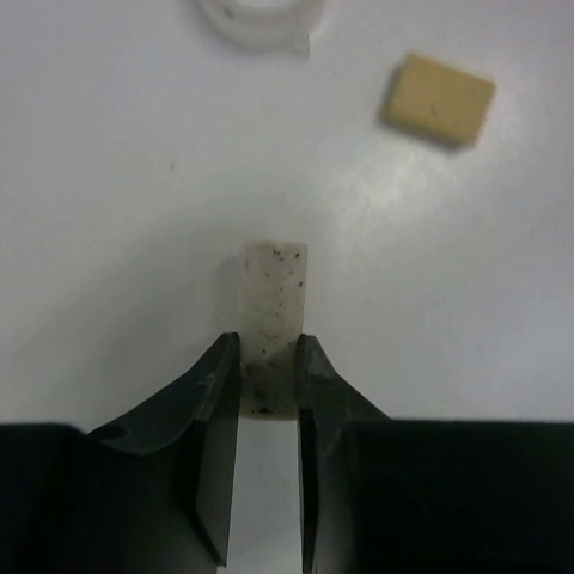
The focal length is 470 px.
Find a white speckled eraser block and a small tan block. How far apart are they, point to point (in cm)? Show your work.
White speckled eraser block: at (273, 272), depth ~ 14.2 cm
Small tan block: at (440, 102), depth ~ 15.8 cm
Gap across the image ~ 8.1 cm
Depth gap = 15.8 - 14.2 = 1.6 cm
Distance = sqrt(gap across the image**2 + depth gap**2) = sqrt(8.1**2 + 1.6**2) = 8.3 cm
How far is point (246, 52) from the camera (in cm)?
16.6
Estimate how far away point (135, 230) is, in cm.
17.5
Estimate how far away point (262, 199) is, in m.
0.172
